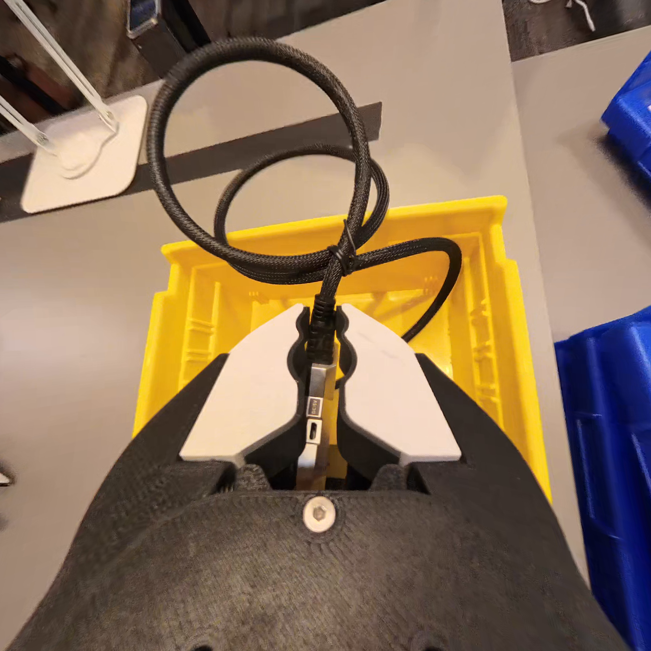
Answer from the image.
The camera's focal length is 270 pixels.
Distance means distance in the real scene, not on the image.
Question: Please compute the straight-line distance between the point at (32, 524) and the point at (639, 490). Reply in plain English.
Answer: 55.0 centimeters or so.

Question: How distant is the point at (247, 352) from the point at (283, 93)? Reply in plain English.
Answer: roughly 37.3 centimeters

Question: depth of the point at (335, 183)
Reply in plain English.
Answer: It's roughly 28.4 centimeters from the lens.

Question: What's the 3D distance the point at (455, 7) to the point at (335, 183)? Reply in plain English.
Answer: approx 22.5 centimeters

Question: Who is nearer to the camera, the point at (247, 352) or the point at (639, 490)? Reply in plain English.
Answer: The point at (247, 352) is nearer the lens.

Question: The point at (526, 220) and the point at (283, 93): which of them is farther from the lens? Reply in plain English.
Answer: The point at (283, 93) lies farther out.

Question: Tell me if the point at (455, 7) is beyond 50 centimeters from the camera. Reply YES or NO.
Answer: NO

